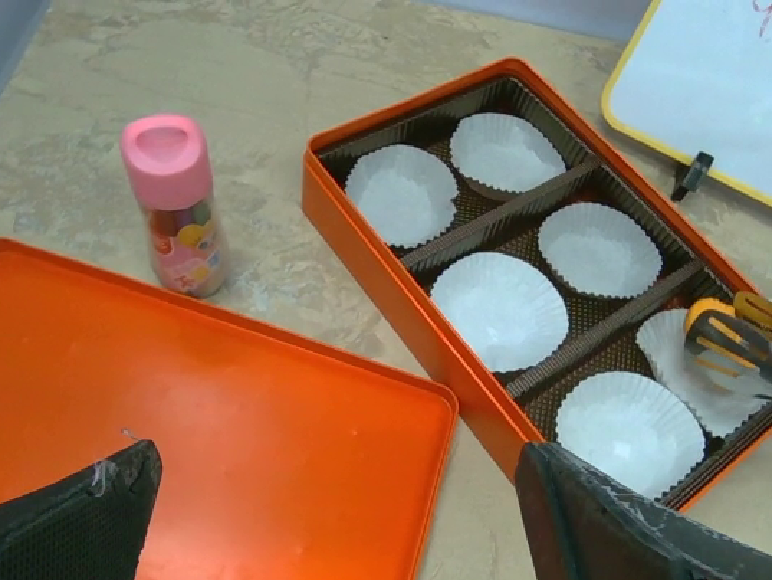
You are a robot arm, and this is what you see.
Would a computed width ratio of the pink-capped bottle near column 166, row 157 over the orange box near column 508, row 403 below one be a mistake?
No.
Tapping the pink-capped bottle near column 166, row 157 on its right edge sends it which way, toward the centre or away from the centre of the image?
Away from the centre.
Would a sticker reading 'bigger of the pair' be misplaced if it went on the pink-capped bottle near column 166, row 157 rather than the orange box near column 508, row 403?
Yes.
Would the pink-capped bottle near column 166, row 157 be cut away before the middle if you cropped the photo bit by bit from its left side?
Yes.
